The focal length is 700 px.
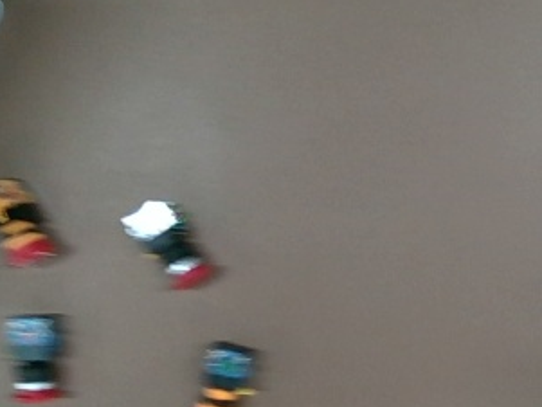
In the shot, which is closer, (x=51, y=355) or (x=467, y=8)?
(x=467, y=8)

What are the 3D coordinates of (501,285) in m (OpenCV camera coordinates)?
(0.211, 0.075, 0.617)

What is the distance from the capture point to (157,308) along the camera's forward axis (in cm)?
66.4

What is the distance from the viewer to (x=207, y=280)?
2.153 ft

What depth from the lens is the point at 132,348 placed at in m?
0.669

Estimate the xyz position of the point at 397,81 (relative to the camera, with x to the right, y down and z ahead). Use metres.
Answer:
(0.114, -0.109, 0.628)

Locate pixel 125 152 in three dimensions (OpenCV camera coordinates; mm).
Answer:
(-130, -46, 666)

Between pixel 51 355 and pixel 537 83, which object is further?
pixel 51 355

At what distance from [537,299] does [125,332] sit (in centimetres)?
38.4

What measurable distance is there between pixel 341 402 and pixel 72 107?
36.5cm

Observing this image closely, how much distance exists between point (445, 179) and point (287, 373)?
0.762 ft

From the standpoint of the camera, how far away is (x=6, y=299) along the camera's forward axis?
68.6cm

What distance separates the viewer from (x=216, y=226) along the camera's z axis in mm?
654

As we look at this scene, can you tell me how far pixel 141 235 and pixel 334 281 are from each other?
0.579ft

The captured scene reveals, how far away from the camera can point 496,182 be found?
61.6 centimetres

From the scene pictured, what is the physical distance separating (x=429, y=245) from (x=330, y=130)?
0.453 feet

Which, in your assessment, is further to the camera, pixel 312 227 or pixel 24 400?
pixel 24 400

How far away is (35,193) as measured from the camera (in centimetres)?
67.9

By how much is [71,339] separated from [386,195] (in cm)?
32.3

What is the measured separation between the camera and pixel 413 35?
62.4 centimetres

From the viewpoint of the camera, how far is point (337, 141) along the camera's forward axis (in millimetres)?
637
